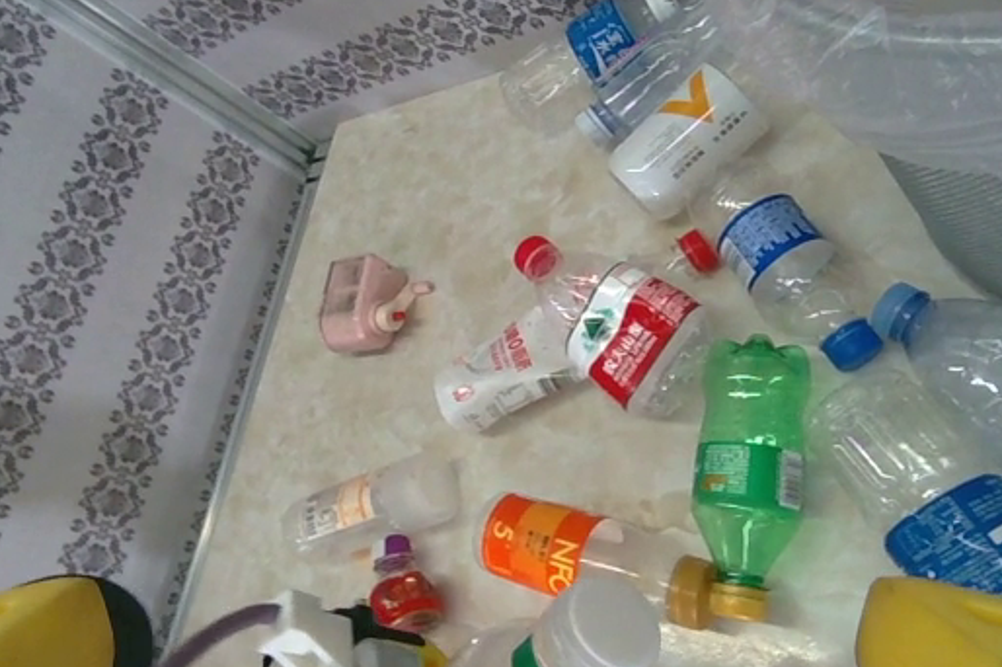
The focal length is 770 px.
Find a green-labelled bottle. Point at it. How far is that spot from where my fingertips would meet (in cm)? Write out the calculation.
Where the fingertips would meet: at (485, 616), depth ≈ 9.3 cm
Green-labelled bottle: at (749, 455), depth ≈ 42.6 cm
Forward = object depth − fingertip depth = 42.6 − 9.3 = 33.3 cm
Right of the fingertips ≈ 14.9 cm
Down from the fingertips ≈ 3.7 cm
Total distance = √(forward² + right² + down²) = √(33.3² + 14.9² + 3.7²) = 36.7 cm
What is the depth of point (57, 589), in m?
0.084
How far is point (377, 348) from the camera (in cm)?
73.1
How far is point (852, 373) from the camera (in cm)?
46.6
